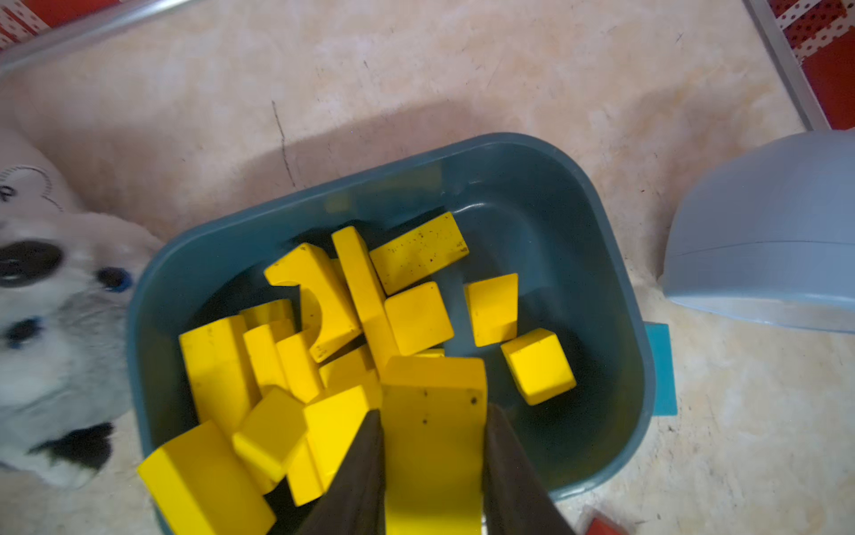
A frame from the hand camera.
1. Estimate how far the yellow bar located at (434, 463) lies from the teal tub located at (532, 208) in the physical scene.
161 mm
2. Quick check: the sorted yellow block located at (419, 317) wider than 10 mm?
yes
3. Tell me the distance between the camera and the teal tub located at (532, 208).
199 mm
